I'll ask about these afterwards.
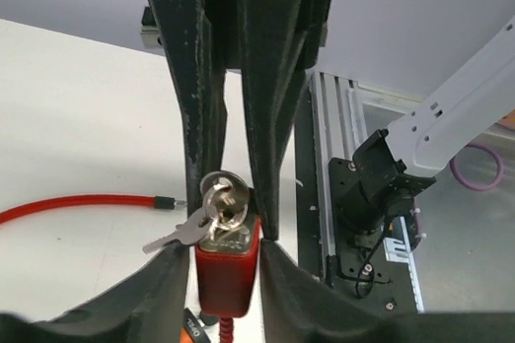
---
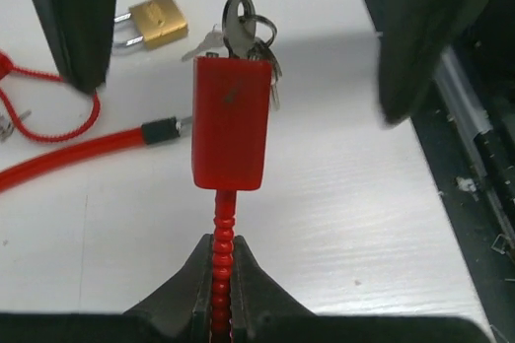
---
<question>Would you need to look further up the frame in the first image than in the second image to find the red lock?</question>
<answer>No.</answer>
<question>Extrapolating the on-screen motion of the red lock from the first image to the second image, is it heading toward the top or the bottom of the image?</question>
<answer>The top.</answer>
